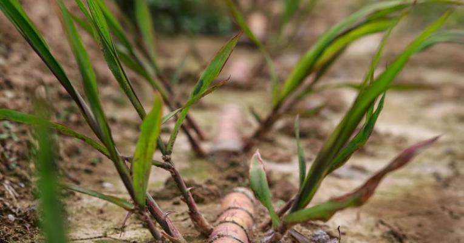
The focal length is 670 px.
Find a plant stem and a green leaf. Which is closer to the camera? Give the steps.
Plant stem: at (189, 201), depth ≈ 53.3 cm
Green leaf: at (355, 118), depth ≈ 47.0 cm
Compare the depths: 47.0 < 53.3
Answer: green leaf
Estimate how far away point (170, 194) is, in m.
0.648
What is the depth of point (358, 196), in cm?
45.0
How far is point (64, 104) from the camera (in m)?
0.797
